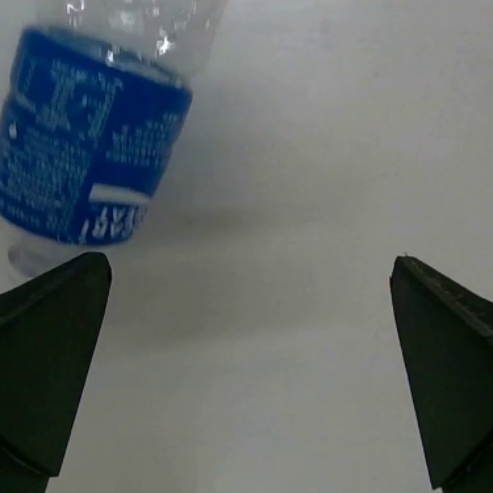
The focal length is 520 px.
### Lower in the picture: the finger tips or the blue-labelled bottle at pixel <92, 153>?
the finger tips

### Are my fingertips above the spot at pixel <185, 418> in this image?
yes

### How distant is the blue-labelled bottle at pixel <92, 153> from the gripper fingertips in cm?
approx. 6.7 centimetres

